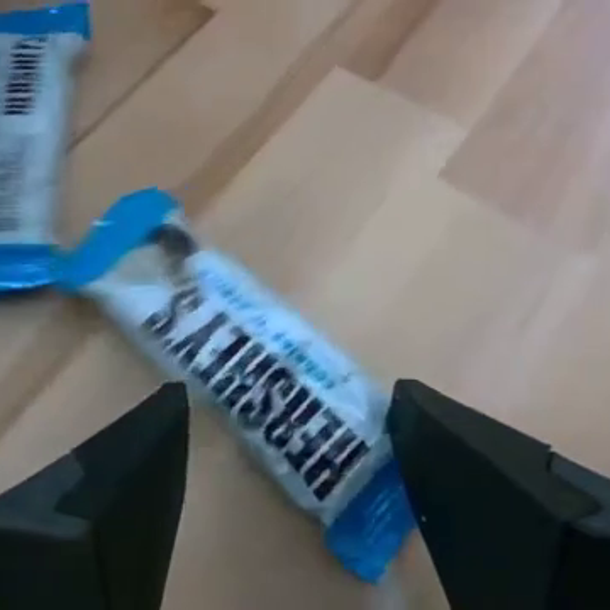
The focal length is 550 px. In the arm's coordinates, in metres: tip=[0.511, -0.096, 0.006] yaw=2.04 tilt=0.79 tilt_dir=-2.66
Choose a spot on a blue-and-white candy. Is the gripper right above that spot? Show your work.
Blue-and-white candy: at (256, 399)
Spot straight below the gripper: (294, 405)
Error right in the image ≈ -0.008 m
Error up in the image ≈ 0.000 m
Image right, in the arm's axes = (cos(yaw), sin(yaw)) = (cos(2.04), sin(2.04)) = (-0.452, 0.892)
Image up, in the arm's axes = (-sin(yaw), cos(yaw)) = (-0.892, -0.452)
Move = error right × image right + error up × image up = -0.008 × (-0.452, 0.892) + 0.000 × (-0.892, -0.452) = (0.004, -0.007) m
Target = tip + move = (0.511, -0.096) + (0.004, -0.007) = (0.515, -0.103) m
Length of the move = √(0.004² + (-0.007)²) = 0.008 m
Lined up (within 0.02 m)? 0.008 < 0.02, so yes
